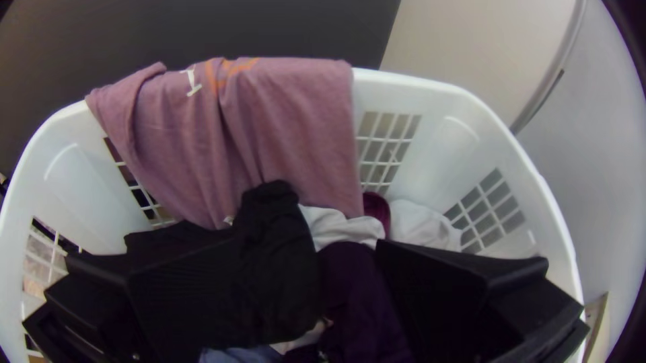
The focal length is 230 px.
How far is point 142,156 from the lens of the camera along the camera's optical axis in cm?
18.2

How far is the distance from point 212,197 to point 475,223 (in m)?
0.323

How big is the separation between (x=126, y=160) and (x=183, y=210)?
0.088 meters

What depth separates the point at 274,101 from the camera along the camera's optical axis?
18.0 centimetres

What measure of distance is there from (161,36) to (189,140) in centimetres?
57.0

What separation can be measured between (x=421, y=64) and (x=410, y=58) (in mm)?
58

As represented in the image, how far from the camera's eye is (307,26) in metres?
0.585

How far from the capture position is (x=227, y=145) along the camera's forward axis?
0.197 metres

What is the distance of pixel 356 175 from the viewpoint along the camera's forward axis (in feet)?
0.804

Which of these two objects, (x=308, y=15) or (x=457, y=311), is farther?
(x=308, y=15)

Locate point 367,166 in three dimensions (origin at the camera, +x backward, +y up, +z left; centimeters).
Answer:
(-28.7, 2.5, -7.6)

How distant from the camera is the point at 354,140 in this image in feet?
0.721

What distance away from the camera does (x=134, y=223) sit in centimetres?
24.2

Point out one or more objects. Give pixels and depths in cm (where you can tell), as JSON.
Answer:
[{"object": "mauve t-shirt", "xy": [295, 128], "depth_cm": 20.1}, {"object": "black cloth", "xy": [275, 222]}, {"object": "white laundry basket", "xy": [431, 87], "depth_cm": 21.4}]

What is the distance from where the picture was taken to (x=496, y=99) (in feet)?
1.174

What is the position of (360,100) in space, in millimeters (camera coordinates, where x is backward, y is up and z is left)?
(-210, 82, -52)

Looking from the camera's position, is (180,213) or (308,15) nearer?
(180,213)

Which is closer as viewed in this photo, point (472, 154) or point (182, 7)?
point (472, 154)
